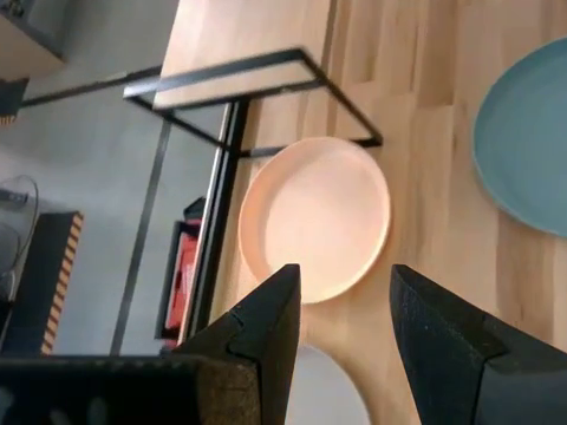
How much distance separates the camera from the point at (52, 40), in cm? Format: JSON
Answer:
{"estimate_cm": 317.4}
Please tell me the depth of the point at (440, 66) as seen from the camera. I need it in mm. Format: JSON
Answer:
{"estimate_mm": 400}
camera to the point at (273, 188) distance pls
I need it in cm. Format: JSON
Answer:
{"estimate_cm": 47.3}
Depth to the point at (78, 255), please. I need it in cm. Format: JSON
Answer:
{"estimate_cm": 222.1}
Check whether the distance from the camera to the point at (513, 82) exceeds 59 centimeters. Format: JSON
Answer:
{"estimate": false}
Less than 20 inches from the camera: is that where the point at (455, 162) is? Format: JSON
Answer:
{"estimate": true}
